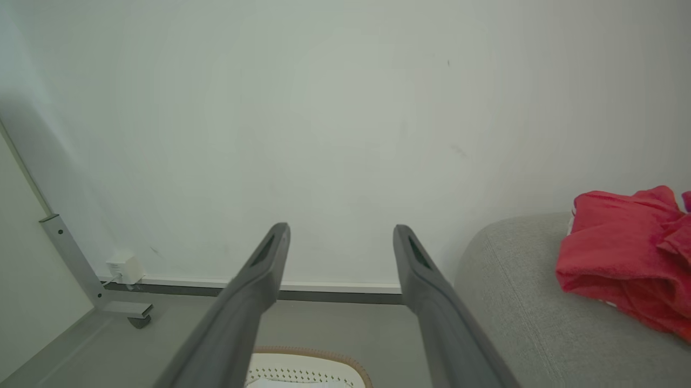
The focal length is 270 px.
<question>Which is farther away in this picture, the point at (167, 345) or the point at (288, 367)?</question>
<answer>the point at (167, 345)</answer>
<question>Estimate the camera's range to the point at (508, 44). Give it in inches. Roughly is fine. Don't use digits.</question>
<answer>seventeen inches</answer>
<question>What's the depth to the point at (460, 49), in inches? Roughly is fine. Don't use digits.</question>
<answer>eighteen inches</answer>
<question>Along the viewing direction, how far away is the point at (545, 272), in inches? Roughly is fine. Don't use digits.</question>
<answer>twelve inches</answer>
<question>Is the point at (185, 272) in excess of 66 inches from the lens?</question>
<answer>no</answer>
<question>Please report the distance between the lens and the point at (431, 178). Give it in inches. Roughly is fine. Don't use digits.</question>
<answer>twenty-three inches</answer>
